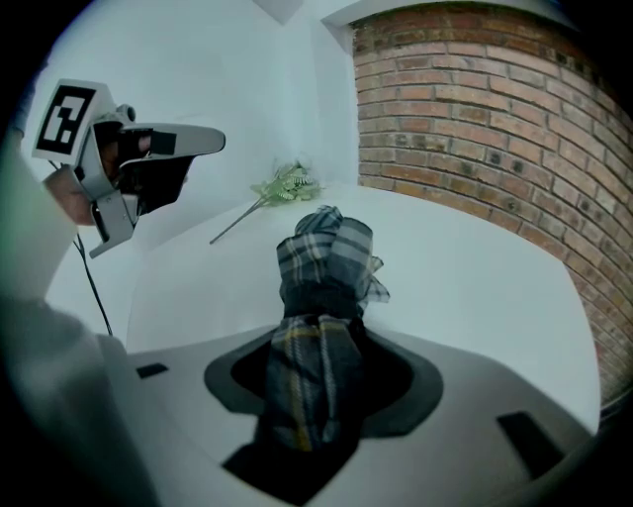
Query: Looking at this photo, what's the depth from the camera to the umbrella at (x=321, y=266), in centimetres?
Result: 11.3
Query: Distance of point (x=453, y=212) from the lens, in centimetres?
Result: 25.9
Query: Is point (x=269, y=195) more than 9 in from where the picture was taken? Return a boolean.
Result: True
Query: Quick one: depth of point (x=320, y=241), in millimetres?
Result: 116
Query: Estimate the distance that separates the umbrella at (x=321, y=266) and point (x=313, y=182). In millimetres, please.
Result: 284
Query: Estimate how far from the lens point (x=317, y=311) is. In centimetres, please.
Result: 10.1
